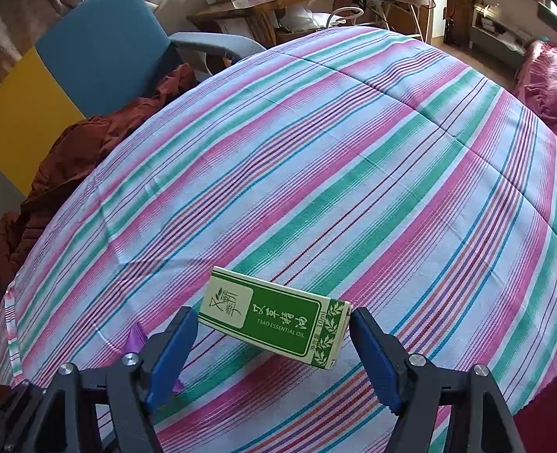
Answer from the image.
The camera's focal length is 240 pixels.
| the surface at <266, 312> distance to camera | 104 millimetres |
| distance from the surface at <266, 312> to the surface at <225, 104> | 257 millimetres |
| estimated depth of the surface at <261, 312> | 104 millimetres |
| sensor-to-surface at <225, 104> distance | 268 millimetres |
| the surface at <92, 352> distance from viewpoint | 160 millimetres |
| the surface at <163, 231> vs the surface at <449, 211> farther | The surface at <163, 231> |
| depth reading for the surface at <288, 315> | 101 millimetres |
